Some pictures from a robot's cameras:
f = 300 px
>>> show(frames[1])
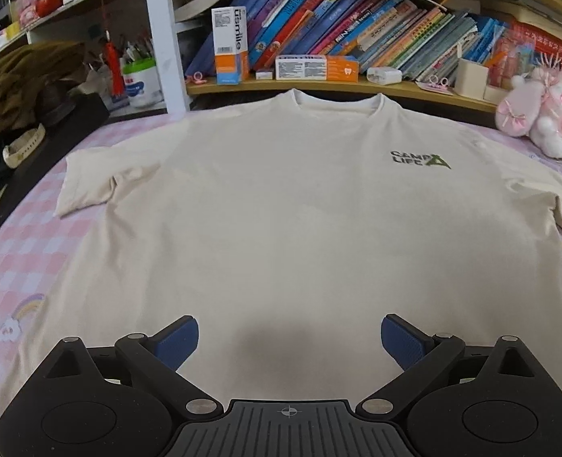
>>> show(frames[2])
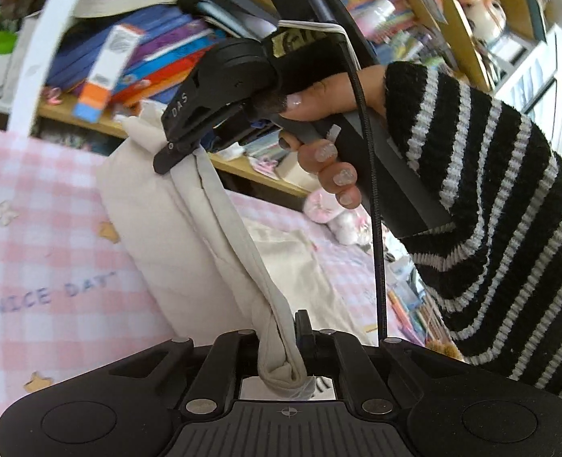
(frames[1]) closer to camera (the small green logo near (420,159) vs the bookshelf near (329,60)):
small green logo
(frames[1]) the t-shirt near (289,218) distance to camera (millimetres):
268
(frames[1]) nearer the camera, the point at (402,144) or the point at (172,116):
point at (402,144)
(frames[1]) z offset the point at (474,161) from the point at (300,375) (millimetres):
180
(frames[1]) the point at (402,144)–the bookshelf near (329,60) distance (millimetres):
211
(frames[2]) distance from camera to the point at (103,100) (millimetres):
331
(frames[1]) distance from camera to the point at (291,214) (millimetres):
271
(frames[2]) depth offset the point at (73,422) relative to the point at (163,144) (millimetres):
-176
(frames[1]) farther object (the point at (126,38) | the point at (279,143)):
point at (126,38)
